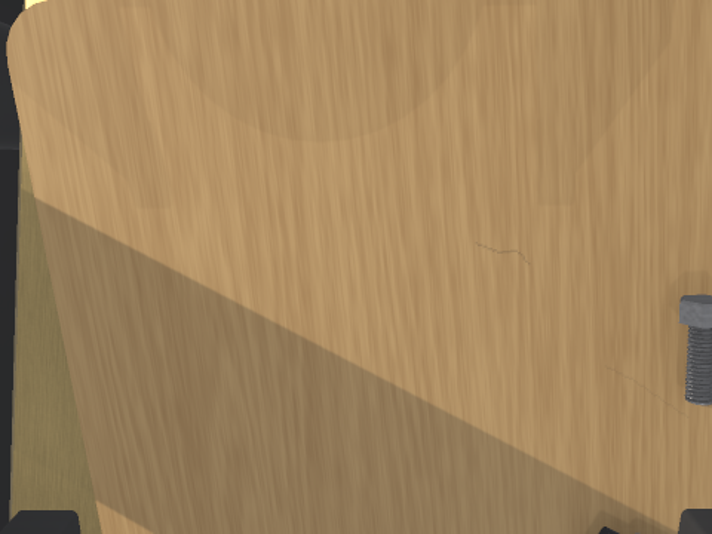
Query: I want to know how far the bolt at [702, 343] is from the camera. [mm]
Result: approximately 161 mm
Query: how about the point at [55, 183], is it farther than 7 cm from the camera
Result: yes
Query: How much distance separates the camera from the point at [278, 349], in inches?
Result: approximately 6.9 in
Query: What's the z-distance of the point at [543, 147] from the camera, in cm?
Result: approximately 16.2 cm
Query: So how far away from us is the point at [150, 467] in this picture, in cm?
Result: approximately 18.4 cm
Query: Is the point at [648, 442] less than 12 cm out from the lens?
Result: no
